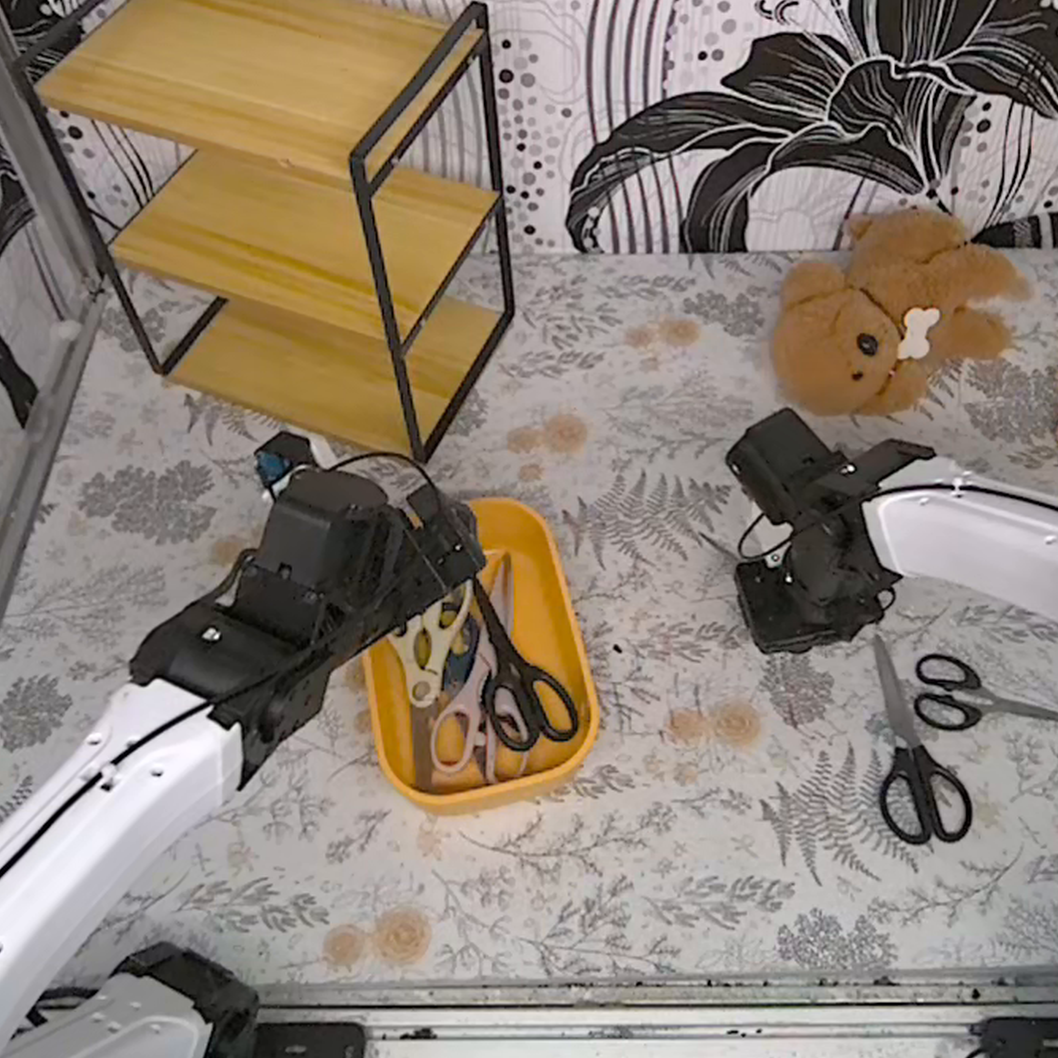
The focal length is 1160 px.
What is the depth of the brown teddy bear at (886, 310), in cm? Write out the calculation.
Actual size ≈ 23.1 cm
Edge pixels: (776, 372), (995, 248)
Apparent size = √((995 − 776)² + (372 − 248)²) = 252 px
Depth = focal length × actual size ÷ apparent size = 1160 × 23.1 ÷ 252 = 106.3 cm
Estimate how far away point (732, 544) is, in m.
1.02
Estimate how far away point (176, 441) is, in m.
1.09
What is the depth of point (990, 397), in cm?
112.2
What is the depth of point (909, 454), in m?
0.72
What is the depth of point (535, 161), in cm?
118.7
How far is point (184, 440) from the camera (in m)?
1.09
